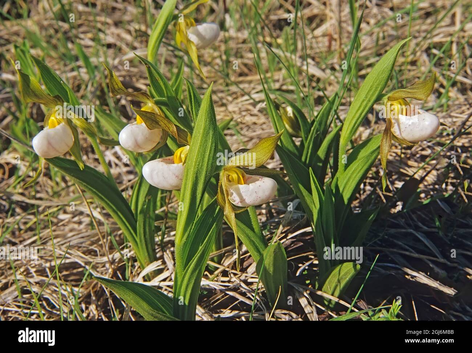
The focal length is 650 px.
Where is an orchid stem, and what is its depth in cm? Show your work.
Pixel: (102, 160)
Opposite edges: (92, 137), (117, 186)
Apparent size = √((117 − 92)² + (186 − 137)²) = 55 px
Real size ≈ 2.9 cm
Distance = focal length × real size / apparent size = 650 × 2.9 / 55 = 34.3 cm
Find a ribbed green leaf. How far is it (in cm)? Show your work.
Pixel: (196, 171)
Opposite edges: (176, 270), (210, 85)
Apparent size = √((210 − 176)² + (270 − 85)²) = 188 px
Real size ≈ 7.9 cm
Distance = focal length × real size / apparent size = 650 × 7.9 / 188 = 27.3 cm
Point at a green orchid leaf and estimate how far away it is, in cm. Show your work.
Pixel: (141, 299)
Opposite edges: (94, 276), (176, 318)
Apparent size = √((176 − 94)² + (318 − 276)²) = 92 px
Real size ≈ 4.2 cm
Distance = focal length × real size / apparent size = 650 × 4.2 / 92 = 29.7 cm
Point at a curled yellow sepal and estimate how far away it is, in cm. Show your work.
Pixel: (228, 204)
Opposite edges: (226, 169), (237, 270)
Apparent size = √((237 − 226)² + (270 − 169)²) = 102 px
Real size ≈ 4.4 cm
Distance = focal length × real size / apparent size = 650 × 4.4 / 102 = 28.0 cm
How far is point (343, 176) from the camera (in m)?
0.320
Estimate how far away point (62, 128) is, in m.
0.316
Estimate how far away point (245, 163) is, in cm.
27.4
